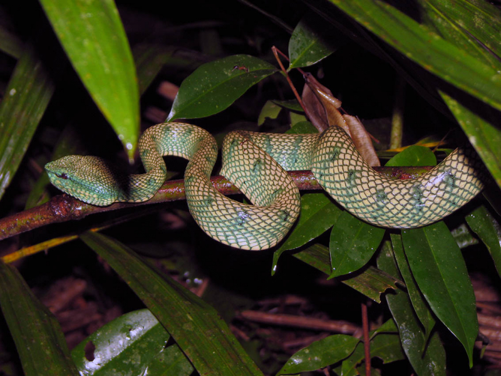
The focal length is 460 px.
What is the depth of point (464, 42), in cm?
16.5
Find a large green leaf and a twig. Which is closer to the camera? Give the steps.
Large green leaf: at (443, 279), depth: about 23.3 cm
Twig: at (397, 114), depth: about 30.0 cm
Compare the depths: 23.3 < 30.0
Closer to the camera: large green leaf
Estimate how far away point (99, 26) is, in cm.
12.7
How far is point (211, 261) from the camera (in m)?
0.43
